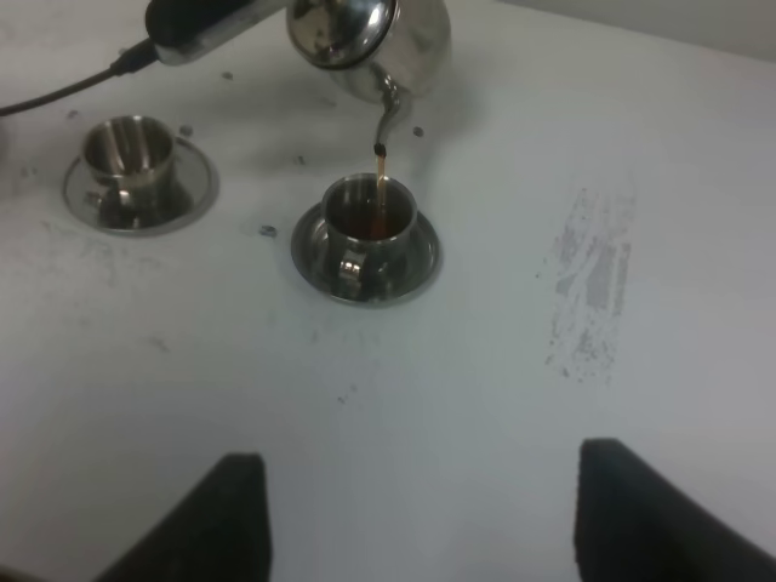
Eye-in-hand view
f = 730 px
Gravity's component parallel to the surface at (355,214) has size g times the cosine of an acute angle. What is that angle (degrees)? 39 degrees.
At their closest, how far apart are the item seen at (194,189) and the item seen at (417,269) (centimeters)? 6 centimetres.
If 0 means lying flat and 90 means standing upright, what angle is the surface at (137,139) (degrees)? 61 degrees.
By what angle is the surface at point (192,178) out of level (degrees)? 29 degrees.
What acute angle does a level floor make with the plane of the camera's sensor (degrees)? 39 degrees.
